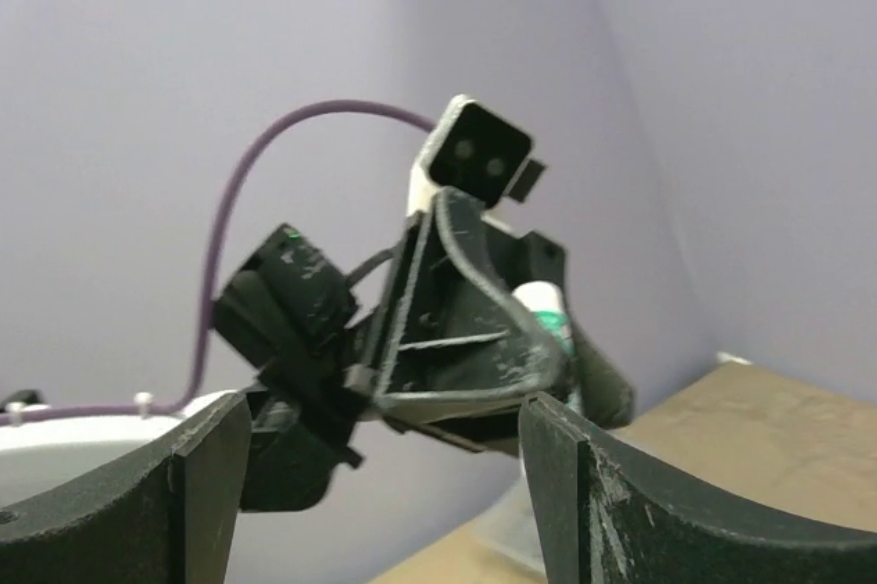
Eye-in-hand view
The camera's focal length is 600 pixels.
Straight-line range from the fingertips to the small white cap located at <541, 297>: 0.095 m.
